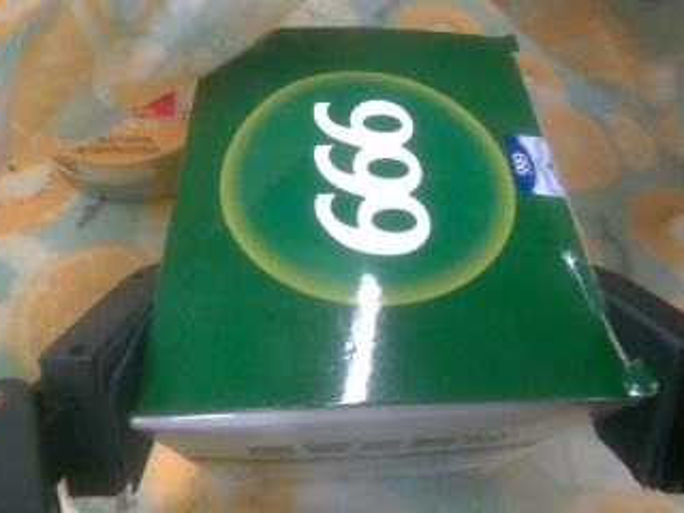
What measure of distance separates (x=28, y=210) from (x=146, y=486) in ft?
0.34

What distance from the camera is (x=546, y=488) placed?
0.468 ft

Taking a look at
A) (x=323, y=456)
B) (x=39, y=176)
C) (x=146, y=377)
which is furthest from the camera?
(x=39, y=176)

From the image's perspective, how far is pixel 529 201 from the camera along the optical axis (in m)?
0.08

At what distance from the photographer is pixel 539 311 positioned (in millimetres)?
66

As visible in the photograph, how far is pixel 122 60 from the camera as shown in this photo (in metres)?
0.09

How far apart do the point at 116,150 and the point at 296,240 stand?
0.376 feet

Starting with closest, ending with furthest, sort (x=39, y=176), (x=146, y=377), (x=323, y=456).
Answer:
(x=146, y=377) → (x=323, y=456) → (x=39, y=176)

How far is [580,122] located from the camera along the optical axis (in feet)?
0.72

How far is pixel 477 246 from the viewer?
70 millimetres

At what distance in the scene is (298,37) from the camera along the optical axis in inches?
3.61

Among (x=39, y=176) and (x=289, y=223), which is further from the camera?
(x=39, y=176)

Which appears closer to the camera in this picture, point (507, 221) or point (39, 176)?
point (507, 221)

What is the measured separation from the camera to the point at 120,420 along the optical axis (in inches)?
2.37

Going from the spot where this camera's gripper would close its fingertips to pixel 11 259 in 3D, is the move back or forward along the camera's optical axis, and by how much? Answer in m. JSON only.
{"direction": "forward", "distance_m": 0.037}

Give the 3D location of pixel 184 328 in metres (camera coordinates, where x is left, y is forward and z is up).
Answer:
(0.022, 0.063, -0.010)

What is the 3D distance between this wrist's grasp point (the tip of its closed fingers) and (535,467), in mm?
84

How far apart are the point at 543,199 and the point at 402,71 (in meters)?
0.04

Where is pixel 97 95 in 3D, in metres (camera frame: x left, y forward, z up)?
(0.054, 0.099, 0.035)

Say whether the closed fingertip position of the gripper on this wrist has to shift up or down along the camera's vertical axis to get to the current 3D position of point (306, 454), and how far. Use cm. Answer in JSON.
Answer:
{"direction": "down", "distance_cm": 2.6}

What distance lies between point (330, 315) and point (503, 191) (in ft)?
0.12

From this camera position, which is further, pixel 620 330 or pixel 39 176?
pixel 39 176

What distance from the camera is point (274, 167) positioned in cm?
7.6

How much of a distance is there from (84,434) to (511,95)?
9.0 centimetres

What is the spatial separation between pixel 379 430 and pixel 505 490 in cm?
9.6

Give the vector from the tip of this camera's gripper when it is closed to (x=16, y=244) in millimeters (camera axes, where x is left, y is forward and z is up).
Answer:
(116, 39, 12)

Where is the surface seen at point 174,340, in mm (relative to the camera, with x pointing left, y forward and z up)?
(23, 62, -11)
